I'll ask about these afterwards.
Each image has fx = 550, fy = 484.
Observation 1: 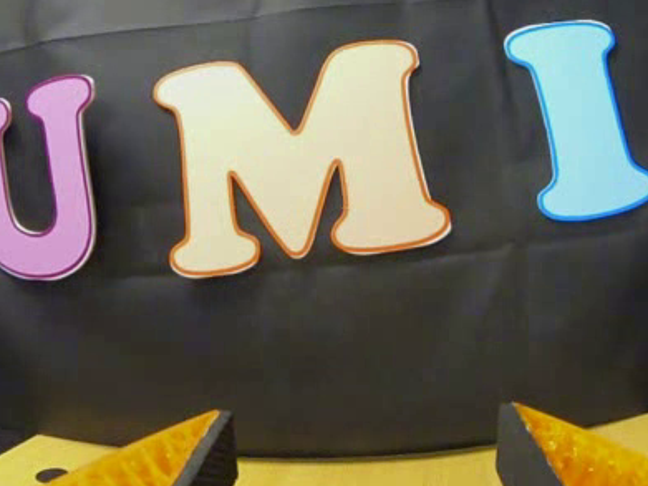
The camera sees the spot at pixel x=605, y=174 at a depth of 62.1 centimeters.
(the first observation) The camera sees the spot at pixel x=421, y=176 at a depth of 64.3 centimeters.
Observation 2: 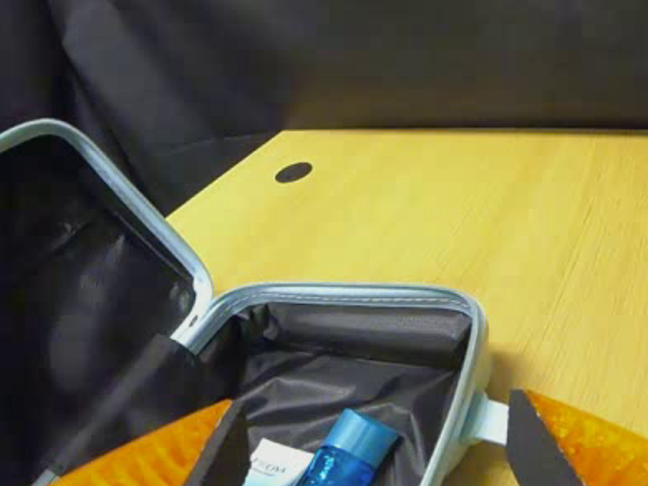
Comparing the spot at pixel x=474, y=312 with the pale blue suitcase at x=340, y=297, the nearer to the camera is the spot at pixel x=474, y=312.
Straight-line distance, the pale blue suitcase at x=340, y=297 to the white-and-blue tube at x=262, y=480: 16.7 centimeters.
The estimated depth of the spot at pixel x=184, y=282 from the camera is 43.0 centimeters.
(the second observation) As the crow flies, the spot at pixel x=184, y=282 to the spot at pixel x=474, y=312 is 23.4 centimeters.
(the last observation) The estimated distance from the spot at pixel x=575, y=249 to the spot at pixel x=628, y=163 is 16.7 centimeters.
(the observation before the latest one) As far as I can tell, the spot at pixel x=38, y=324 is 69.2 centimeters from the camera.
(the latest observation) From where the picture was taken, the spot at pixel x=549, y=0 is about 50.1 centimeters away.
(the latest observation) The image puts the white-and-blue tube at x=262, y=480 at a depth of 35.3 centimeters.
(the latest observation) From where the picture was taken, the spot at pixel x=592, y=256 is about 42.4 centimeters away.
